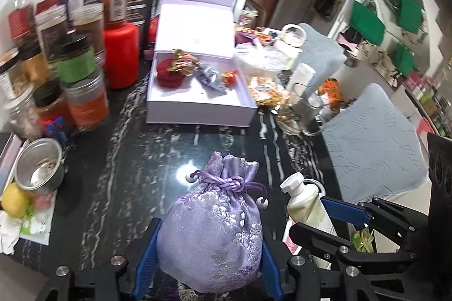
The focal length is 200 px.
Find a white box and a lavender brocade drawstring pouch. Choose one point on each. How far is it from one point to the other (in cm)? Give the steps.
White box: pixel (196, 16), depth ~ 44.5 cm
Lavender brocade drawstring pouch: pixel (210, 232), depth ~ 8.7 cm
Offset in the image plane ~ 49.2 cm
Depth offset = 44.5 - 8.7 = 35.8 cm
Straight-line distance = sqrt(offset in the image plane**2 + depth offset**2) = sqrt(49.2**2 + 35.8**2) = 60.8 cm
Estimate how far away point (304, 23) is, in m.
0.72
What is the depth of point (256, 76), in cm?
46.3
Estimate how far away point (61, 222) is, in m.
0.24
